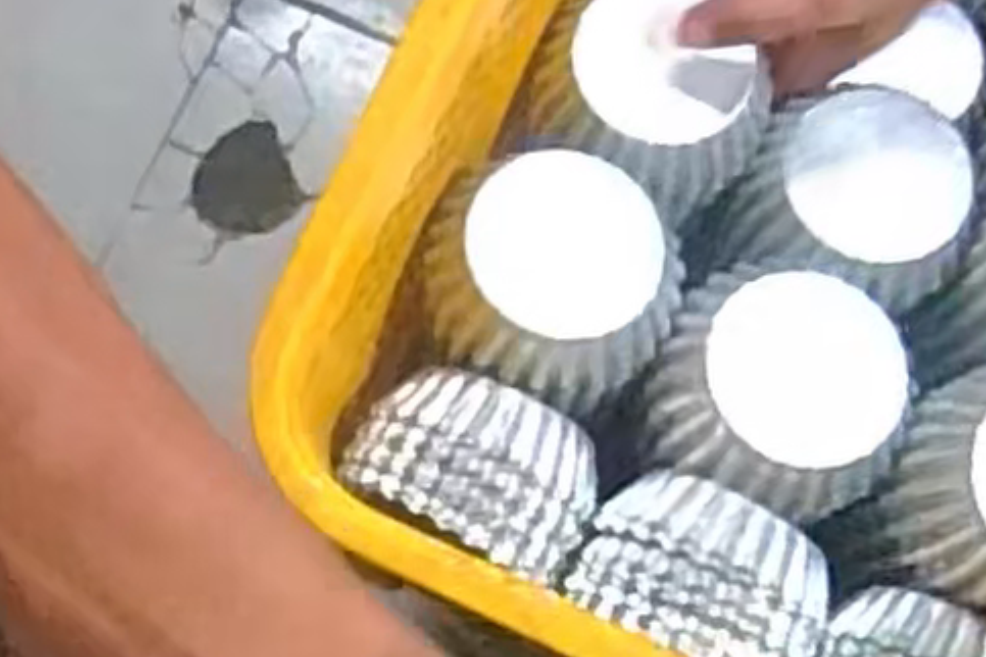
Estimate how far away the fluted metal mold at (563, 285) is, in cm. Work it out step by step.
Endpoints: (425, 230), (669, 329)
Actual span ≈ 10.5 cm
Apparent span = sqrt((669 - 425)^2 + (329 - 230)^2) = 263 px
Focal length ≈ 1480 px
Depth = focal length * actual span / apparent span = 1480 * 10.5 / 263 = 59.1 cm
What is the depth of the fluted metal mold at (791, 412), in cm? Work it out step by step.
Endpoints: (665, 346), (899, 440)
Actual span ≈ 10.0 cm
Apparent span = sqrt((899 - 665)^2 + (440 - 346)^2) = 252 px
Depth = focal length * actual span / apparent span = 1480 * 10.0 / 252 = 58.7 cm
